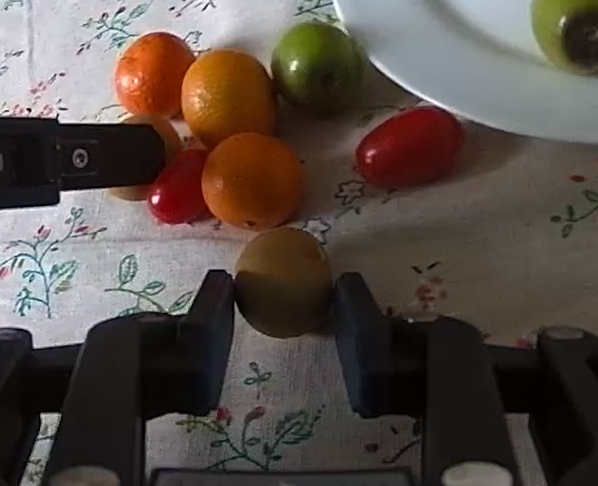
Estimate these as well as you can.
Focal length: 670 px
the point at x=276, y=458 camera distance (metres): 0.165
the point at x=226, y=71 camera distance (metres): 0.203
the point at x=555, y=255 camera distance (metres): 0.165
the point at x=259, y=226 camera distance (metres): 0.194
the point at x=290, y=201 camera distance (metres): 0.192
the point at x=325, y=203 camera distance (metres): 0.199
